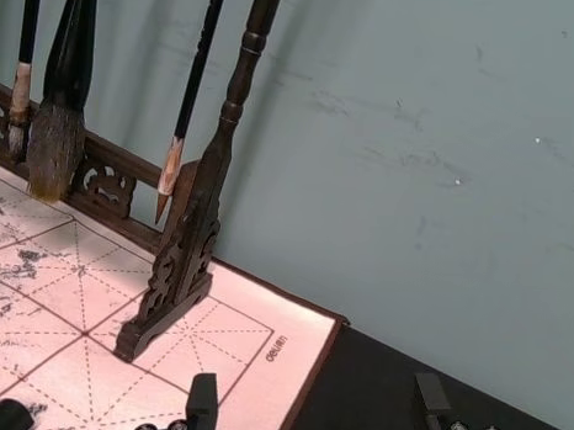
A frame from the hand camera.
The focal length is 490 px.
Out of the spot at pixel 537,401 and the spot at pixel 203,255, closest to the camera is the spot at pixel 203,255.
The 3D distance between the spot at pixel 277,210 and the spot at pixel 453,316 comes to 0.176 m.
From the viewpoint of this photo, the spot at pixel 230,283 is 0.422 m away.
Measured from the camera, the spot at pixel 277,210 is 0.426 m away.
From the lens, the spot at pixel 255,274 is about 0.448 m away.
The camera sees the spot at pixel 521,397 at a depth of 0.408 m.
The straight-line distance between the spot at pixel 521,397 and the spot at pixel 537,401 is 0.013 m.
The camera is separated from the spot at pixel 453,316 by 0.406 m.
